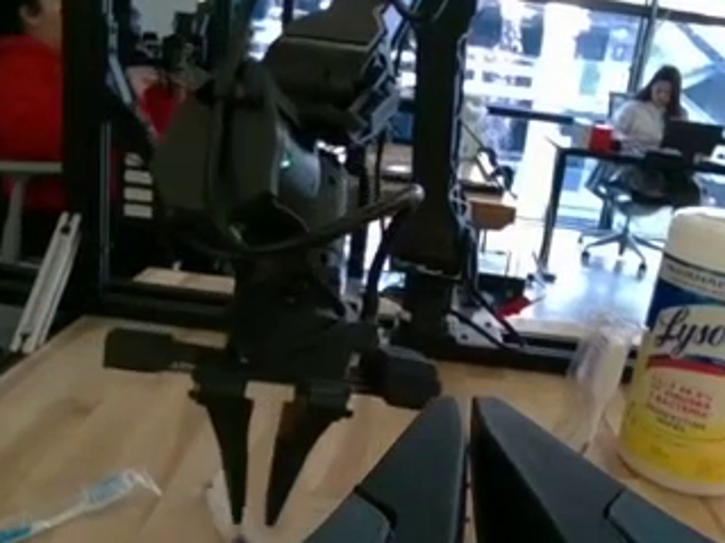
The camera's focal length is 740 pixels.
<question>Of the spot at pixel (67, 62) and the person seen at (30, 67), which sits deeper in the scene? Answer in a sentence.</question>
<answer>In terms of distance to the camera, between the spot at pixel (67, 62) and the person seen at (30, 67) the larger belongs to the person seen at (30, 67).</answer>
<question>How far from the camera would you say the spot at pixel (310, 357) is? Answer in a sentence.</question>
<answer>Along the camera's viewing axis, the spot at pixel (310, 357) is 1.3 ft out.</answer>
<question>Next: the spot at pixel (346, 335) or the spot at pixel (362, 457), which is closer to the camera? Answer in a sentence.</question>
<answer>Of the spot at pixel (346, 335) and the spot at pixel (362, 457), the shallower in depth is the spot at pixel (346, 335).</answer>
<question>The spot at pixel (310, 357) to the person seen at (30, 67), how far? Answer in a sentence.</question>
<answer>From the spot at pixel (310, 357) to the person seen at (30, 67) it is 6.8 ft.</answer>
<question>Depth of the spot at pixel (532, 30) from the viewer? Answer in a sentence.</question>
<answer>The distance between the lens and the spot at pixel (532, 30) is 12.5 ft.</answer>
<question>Distance between the spot at pixel (532, 30) and the spot at pixel (67, 62) please
Answer in a sentence.</question>
<answer>As the crow flies, the spot at pixel (532, 30) to the spot at pixel (67, 62) is 11.4 ft.</answer>
